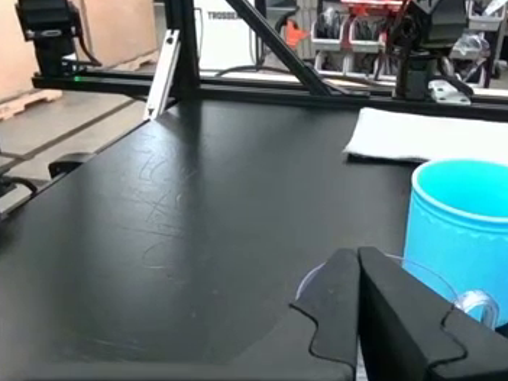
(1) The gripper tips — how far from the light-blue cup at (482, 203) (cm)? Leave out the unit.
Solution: 24.6
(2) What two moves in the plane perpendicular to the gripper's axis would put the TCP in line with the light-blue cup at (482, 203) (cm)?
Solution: 11.2 to the right / 7.1 down
